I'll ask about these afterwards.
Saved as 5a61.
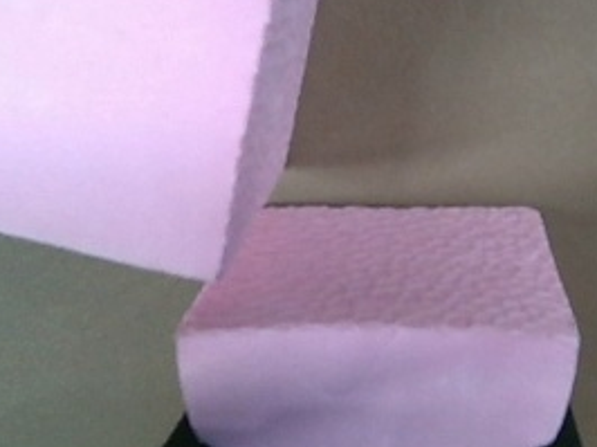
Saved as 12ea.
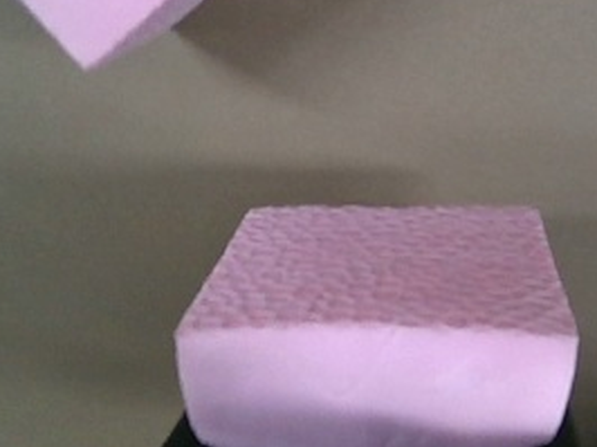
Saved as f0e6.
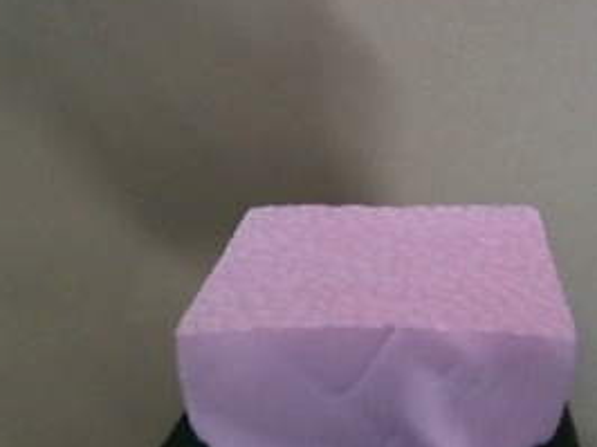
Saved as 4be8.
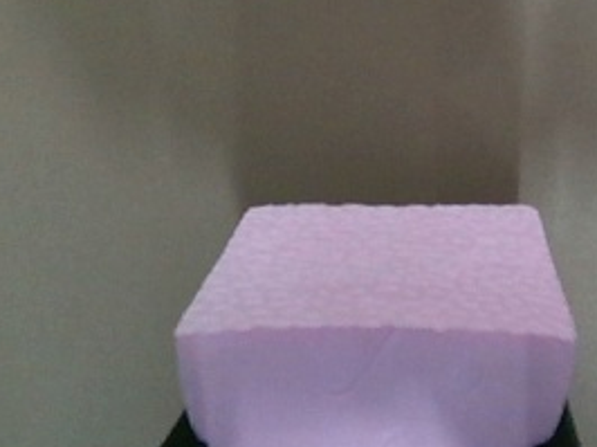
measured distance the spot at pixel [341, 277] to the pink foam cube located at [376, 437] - 2.5 cm
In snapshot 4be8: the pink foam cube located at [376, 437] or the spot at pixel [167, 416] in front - the pink foam cube located at [376, 437]
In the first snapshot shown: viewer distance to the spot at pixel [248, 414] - 13.4 cm
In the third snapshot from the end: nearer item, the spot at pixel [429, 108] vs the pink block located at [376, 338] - the pink block located at [376, 338]
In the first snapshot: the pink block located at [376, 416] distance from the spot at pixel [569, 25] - 8.6 cm
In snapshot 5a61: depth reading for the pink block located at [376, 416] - 13.1 cm
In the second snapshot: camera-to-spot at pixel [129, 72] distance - 23.2 cm
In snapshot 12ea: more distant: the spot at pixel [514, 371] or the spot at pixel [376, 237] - the spot at pixel [376, 237]
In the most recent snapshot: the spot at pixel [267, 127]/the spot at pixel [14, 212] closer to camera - the spot at pixel [267, 127]
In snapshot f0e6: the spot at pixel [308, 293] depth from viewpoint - 13.8 cm
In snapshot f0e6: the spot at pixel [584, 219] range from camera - 25.6 cm
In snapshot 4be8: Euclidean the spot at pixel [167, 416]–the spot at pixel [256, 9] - 11.4 cm
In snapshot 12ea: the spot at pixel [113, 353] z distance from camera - 26.0 cm
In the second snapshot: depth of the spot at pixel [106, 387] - 26.4 cm
